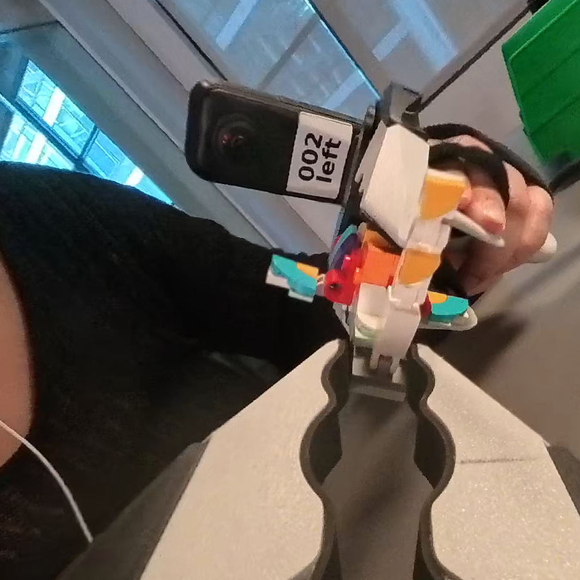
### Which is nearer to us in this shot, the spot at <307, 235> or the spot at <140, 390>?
The spot at <140, 390>

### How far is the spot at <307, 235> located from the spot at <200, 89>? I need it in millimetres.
3353 millimetres

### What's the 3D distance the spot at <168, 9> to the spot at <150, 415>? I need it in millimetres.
3527 millimetres

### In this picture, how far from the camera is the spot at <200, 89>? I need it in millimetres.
264 millimetres

